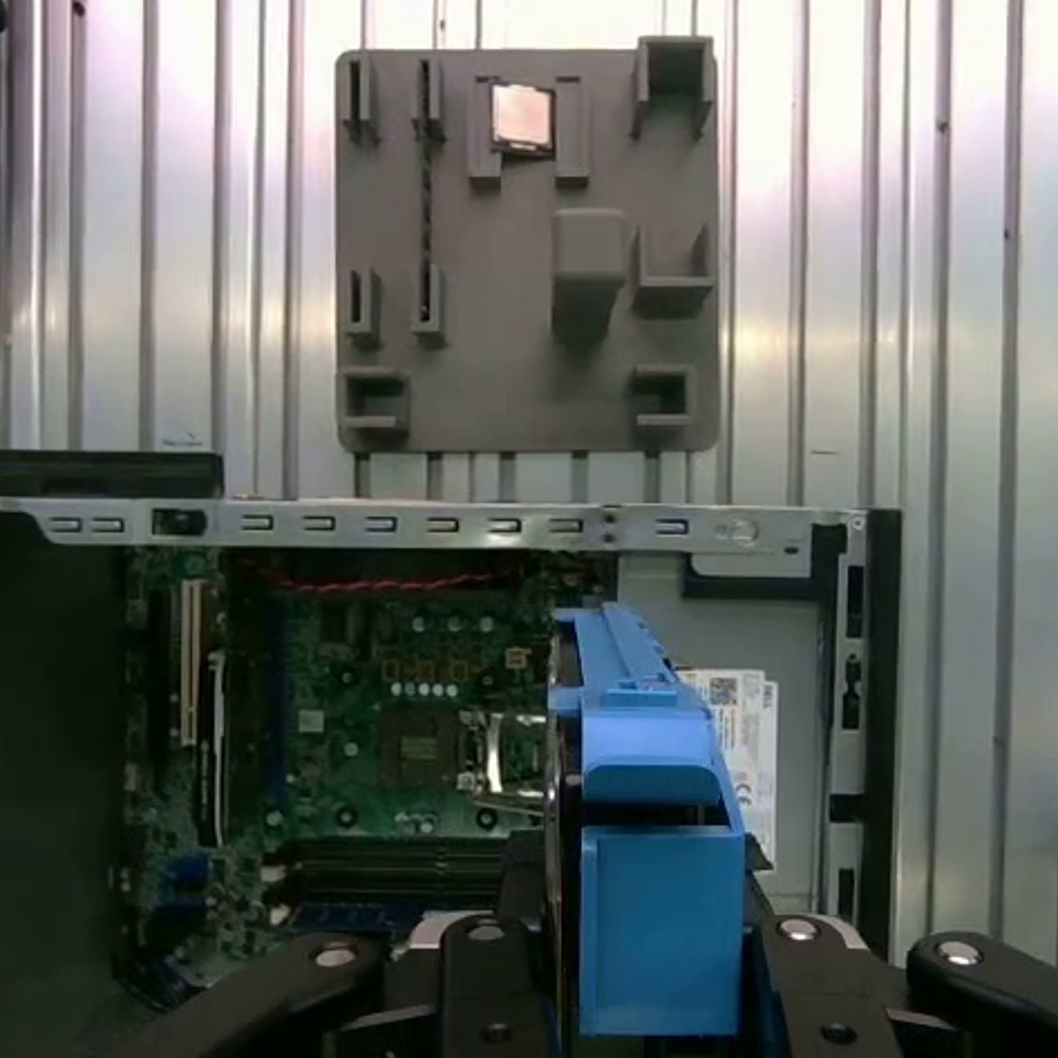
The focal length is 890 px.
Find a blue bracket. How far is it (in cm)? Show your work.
Location: (665, 844)
Edge pixels: (582, 827), (740, 813)
Size in the image = √((740 − 582)² + (827 − 813)²) = 159 px
True size ≈ 2.1 cm
Depth = focal length × true size / size in the image = 890 × 2.1 / 159 = 11.8 cm
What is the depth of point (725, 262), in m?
0.494
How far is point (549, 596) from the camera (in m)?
0.473
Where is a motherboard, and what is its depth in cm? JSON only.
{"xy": [336, 728], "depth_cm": 47.4}
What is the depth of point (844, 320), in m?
0.493
